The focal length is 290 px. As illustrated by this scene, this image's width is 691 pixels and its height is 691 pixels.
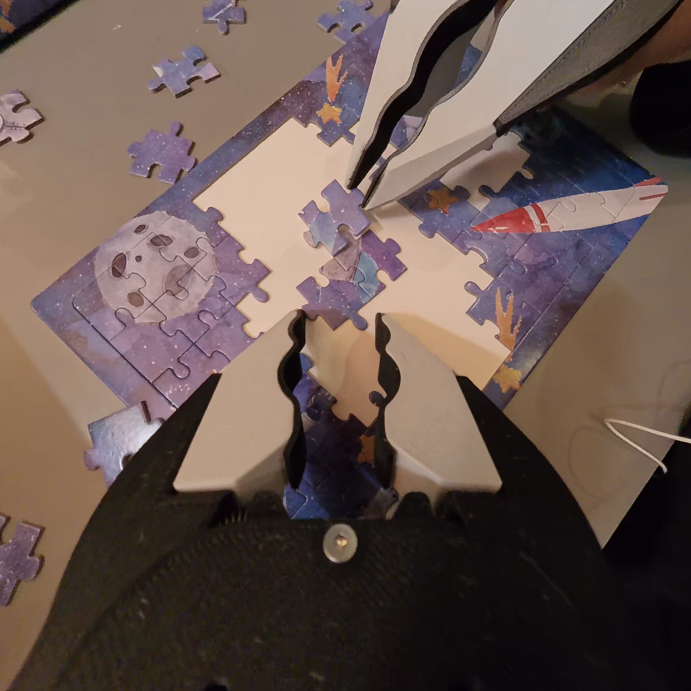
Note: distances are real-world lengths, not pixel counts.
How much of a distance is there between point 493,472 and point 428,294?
0.11m

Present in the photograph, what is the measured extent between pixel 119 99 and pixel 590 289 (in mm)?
299

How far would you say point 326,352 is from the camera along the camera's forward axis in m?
0.15

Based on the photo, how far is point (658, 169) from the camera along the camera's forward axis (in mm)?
182

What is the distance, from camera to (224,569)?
47 mm

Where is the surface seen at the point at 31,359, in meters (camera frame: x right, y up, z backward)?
(-0.155, -0.007, -0.143)

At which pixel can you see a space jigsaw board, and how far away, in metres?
(245, 142), 0.173 metres

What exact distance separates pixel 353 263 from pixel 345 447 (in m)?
0.10

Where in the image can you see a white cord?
[635, 448]

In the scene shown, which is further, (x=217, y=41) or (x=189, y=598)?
(x=217, y=41)

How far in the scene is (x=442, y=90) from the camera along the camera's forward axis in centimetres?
15.4

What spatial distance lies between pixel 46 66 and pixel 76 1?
53mm

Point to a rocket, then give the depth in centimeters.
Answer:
[560,213], 17.3 centimeters

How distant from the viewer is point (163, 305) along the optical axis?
152 millimetres

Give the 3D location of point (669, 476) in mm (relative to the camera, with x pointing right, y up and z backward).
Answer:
(163, -66, -146)

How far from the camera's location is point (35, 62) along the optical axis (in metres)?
0.18

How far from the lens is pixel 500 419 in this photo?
0.258ft

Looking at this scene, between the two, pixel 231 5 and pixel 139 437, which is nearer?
pixel 139 437

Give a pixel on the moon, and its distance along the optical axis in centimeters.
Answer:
[153, 261], 15.6 centimeters

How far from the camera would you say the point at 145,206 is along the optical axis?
16.2cm

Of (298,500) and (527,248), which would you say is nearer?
(298,500)
